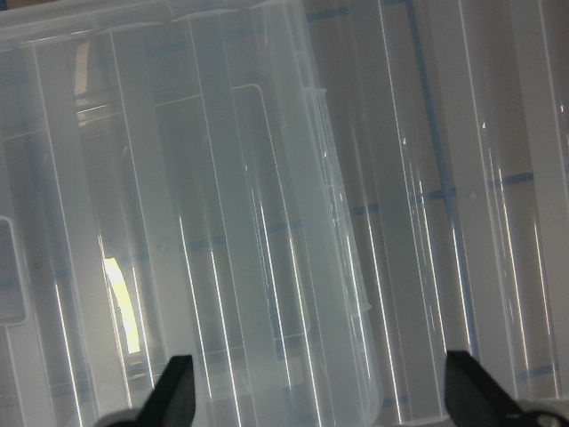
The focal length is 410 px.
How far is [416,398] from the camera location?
512mm

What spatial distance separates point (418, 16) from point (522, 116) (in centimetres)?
17.3

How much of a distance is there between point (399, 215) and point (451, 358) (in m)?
0.372

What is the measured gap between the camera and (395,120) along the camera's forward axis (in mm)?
493

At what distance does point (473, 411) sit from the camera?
4.83 inches

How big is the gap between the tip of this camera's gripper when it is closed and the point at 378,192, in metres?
0.362

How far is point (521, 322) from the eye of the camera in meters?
0.507

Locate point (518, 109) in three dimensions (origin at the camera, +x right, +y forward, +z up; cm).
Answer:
(27.9, 49.3, 12.6)

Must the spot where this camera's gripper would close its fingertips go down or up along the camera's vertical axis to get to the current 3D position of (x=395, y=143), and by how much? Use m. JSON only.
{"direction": "up", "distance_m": 0.143}

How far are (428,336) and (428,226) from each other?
0.136 m

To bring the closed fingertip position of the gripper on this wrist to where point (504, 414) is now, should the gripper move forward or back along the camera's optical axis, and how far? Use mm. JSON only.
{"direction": "back", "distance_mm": 51}

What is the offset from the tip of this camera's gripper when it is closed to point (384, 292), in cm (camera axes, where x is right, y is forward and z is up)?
(10.9, 34.4, -3.7)

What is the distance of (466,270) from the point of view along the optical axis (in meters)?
0.503

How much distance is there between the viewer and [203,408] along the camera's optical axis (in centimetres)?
37.8

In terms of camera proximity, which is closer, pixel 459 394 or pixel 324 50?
pixel 459 394

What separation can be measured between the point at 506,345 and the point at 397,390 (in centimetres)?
14.5

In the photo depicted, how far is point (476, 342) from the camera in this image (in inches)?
19.99

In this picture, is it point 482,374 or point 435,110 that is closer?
point 482,374

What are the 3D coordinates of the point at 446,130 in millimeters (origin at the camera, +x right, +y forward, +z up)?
(193, 494, 101)

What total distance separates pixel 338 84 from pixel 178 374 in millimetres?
425

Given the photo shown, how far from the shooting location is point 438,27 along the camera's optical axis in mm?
487

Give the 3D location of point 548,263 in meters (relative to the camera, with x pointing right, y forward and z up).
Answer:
(0.321, 0.502, -0.060)

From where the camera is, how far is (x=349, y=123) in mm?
493

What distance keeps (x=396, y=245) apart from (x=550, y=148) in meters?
0.219

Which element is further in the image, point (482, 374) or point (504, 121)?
point (504, 121)
